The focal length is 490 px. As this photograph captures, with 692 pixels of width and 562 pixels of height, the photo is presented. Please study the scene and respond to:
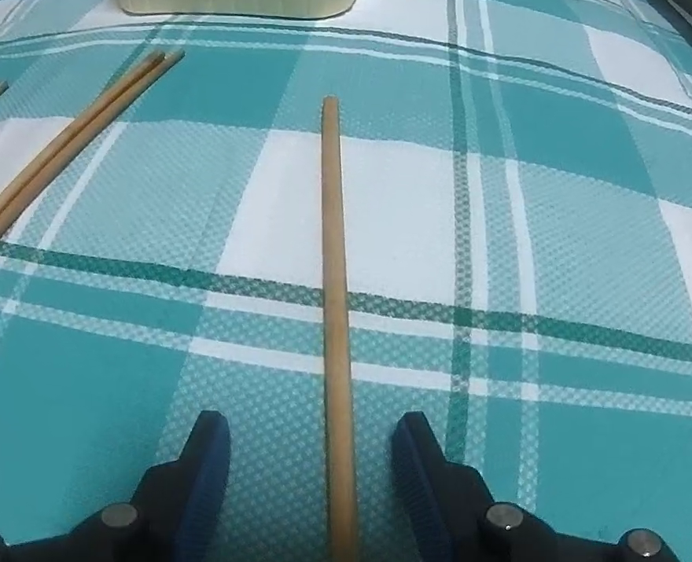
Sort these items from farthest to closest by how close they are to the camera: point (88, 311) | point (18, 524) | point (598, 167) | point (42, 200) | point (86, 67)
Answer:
1. point (86, 67)
2. point (598, 167)
3. point (42, 200)
4. point (88, 311)
5. point (18, 524)

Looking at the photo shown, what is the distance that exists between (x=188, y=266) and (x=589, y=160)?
17.5 centimetres

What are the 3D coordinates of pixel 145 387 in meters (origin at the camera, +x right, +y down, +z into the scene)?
(-0.056, 0.030, 0.126)

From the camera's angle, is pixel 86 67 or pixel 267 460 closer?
pixel 267 460

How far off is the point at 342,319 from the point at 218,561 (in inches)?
3.02

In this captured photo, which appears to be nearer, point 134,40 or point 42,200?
point 42,200

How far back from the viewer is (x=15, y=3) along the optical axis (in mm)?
293

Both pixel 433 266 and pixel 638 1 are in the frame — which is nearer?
pixel 433 266

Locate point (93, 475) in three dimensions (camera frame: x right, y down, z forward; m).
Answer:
(-0.067, 0.052, 0.109)

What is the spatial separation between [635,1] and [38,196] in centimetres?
53.1

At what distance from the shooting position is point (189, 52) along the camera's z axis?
228mm

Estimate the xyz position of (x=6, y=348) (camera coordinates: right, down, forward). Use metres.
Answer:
(-0.109, 0.021, 0.127)

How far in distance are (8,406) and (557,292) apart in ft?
0.592

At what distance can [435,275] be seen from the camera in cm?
15.4

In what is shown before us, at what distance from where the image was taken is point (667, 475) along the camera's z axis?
0.385 feet

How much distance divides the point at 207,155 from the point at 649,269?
0.589ft

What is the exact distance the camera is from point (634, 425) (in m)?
0.127

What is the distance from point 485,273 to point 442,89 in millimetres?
107

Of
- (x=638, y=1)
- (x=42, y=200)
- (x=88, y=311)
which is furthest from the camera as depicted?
(x=638, y=1)

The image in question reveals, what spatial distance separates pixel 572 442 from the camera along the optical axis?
124 millimetres

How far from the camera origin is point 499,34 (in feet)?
0.845

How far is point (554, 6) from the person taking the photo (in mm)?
300

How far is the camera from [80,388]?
0.404 ft
